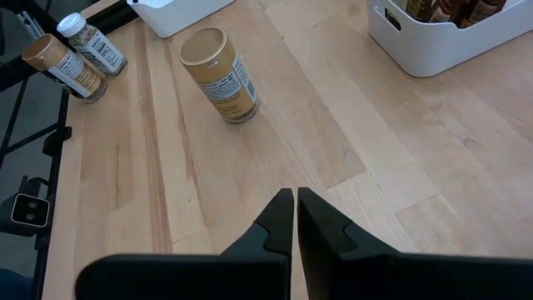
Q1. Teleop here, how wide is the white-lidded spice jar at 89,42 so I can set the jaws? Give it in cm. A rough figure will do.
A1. 5

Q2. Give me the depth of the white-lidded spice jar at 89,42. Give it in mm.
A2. 458

